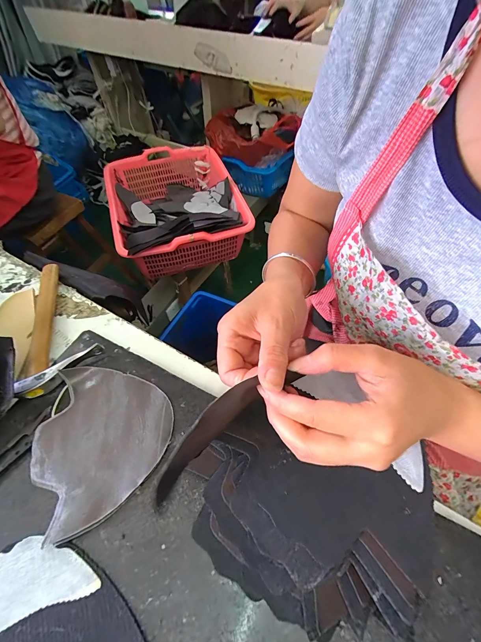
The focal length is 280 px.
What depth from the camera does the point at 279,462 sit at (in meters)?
0.239

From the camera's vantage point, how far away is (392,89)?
191mm

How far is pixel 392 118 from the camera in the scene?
19.9 cm

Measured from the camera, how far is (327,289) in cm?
36.9

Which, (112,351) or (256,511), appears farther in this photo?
(112,351)

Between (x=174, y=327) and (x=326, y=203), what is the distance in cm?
51.8

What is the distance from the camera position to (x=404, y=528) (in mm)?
212

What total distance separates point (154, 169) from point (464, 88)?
1080 millimetres

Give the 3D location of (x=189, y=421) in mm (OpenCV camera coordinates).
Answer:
(-59, 114, 319)

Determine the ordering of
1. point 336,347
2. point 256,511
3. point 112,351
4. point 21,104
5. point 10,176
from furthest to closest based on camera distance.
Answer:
point 21,104 → point 10,176 → point 112,351 → point 256,511 → point 336,347

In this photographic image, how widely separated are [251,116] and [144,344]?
1441 millimetres

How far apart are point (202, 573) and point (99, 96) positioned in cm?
226.7

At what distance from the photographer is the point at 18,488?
0.934ft

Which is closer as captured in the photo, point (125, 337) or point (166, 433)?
point (166, 433)

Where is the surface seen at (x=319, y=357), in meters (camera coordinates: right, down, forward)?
(0.053, 0.025, 0.187)

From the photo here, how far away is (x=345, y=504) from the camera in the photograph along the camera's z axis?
0.224 metres

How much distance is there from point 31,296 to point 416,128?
514 mm

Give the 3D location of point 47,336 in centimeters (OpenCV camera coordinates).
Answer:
(-26.8, 2.2, 38.9)

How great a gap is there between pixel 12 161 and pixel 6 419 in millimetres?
803

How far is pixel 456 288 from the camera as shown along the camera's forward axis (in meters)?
0.202

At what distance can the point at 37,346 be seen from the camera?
37.6 centimetres

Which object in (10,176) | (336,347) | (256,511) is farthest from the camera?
(10,176)

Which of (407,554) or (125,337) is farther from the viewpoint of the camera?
(125,337)
